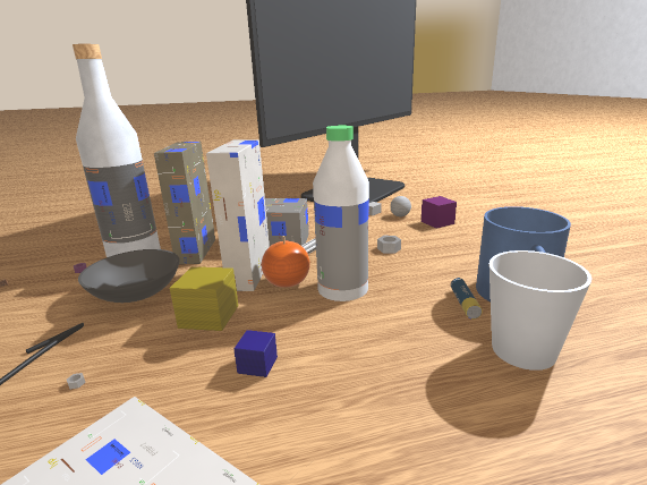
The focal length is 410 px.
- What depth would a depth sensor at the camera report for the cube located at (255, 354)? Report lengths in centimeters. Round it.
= 37
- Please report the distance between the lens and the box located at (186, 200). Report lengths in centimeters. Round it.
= 58
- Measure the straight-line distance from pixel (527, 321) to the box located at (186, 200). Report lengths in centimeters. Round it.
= 45
